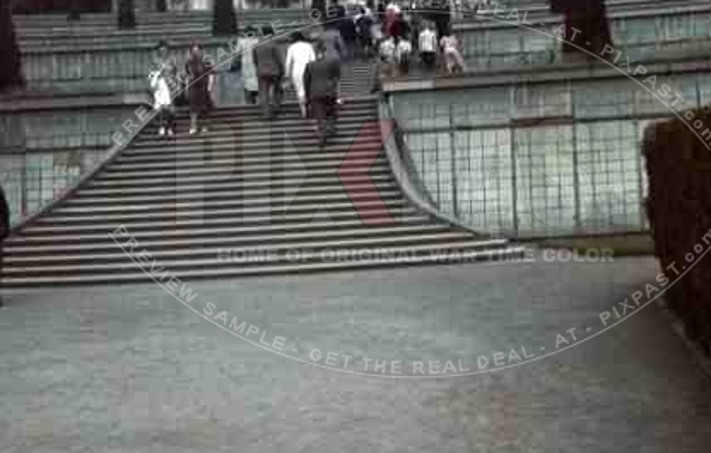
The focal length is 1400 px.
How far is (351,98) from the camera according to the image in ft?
93.2

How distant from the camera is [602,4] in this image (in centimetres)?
2769

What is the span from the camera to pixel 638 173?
81.2 ft

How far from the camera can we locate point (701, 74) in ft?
81.7

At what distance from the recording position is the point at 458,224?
21759 mm

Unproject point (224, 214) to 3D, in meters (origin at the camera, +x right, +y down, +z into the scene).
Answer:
(-2.06, -0.19, 22.14)

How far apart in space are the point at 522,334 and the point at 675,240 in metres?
1.70

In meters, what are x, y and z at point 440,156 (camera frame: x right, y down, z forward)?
(1.52, -1.26, 25.12)

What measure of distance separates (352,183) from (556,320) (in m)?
9.46

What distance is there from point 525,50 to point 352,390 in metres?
21.3

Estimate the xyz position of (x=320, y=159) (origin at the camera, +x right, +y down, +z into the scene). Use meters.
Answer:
(-0.61, -1.16, 24.37)

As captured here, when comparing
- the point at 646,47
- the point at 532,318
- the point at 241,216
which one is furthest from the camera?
the point at 646,47

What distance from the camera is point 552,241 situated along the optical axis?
24378mm

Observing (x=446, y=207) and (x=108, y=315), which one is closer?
(x=108, y=315)

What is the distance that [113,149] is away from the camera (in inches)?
992

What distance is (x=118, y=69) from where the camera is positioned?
109 feet

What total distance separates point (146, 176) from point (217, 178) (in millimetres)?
1341

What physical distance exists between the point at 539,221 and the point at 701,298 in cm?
1311

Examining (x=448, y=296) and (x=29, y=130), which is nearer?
(x=448, y=296)

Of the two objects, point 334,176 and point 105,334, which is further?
point 334,176

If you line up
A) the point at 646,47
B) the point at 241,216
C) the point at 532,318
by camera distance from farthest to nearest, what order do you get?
the point at 646,47 → the point at 241,216 → the point at 532,318

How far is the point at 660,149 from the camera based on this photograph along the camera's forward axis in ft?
47.2

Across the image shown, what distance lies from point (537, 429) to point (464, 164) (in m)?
15.6
